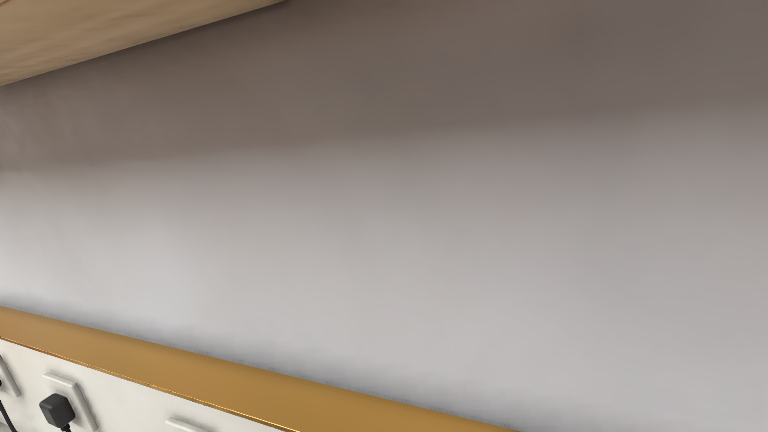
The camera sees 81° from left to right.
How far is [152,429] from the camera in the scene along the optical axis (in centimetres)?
57.3

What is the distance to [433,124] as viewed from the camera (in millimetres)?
307

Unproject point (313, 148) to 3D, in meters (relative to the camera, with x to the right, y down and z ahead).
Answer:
(-0.057, -0.054, 0.363)

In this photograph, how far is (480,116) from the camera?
0.952ft

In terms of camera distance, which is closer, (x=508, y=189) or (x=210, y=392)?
(x=508, y=189)

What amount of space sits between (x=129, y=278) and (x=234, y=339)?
17.9 centimetres

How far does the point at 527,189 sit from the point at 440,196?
2.42 inches

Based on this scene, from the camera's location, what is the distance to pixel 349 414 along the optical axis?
0.420 metres

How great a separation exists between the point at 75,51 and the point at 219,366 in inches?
14.03

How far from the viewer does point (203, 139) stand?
42.0 centimetres

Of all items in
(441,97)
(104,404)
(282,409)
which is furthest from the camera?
(104,404)

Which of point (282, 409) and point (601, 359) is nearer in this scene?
point (601, 359)

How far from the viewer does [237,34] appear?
0.357 meters

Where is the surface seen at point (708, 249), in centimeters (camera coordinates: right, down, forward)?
(18.5, 1.9, 25.7)

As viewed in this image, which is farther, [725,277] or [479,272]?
[479,272]

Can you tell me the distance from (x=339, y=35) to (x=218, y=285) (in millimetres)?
309

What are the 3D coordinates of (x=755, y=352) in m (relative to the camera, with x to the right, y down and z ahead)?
(0.219, 0.080, 0.265)

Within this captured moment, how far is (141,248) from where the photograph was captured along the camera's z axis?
0.540 meters

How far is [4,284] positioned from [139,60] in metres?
0.638

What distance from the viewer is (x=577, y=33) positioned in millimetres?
248

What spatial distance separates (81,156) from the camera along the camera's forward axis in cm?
52.8

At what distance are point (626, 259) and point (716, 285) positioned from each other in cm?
4.8

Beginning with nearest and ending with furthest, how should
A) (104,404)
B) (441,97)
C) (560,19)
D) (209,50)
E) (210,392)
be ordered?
(560,19)
(441,97)
(209,50)
(210,392)
(104,404)
